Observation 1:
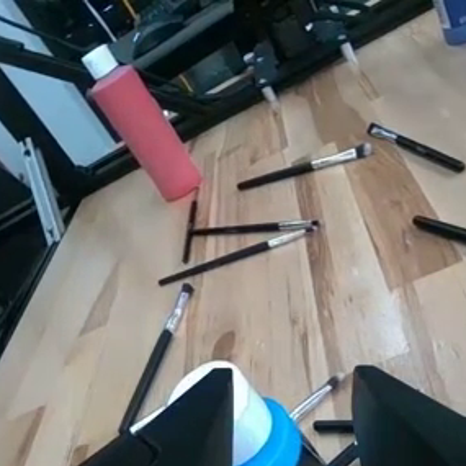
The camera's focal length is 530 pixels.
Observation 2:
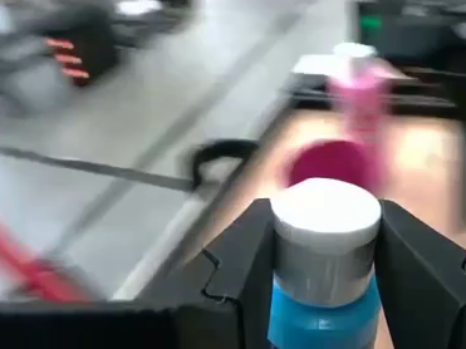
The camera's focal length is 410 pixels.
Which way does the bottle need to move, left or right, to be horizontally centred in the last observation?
left
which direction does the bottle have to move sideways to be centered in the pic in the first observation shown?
right
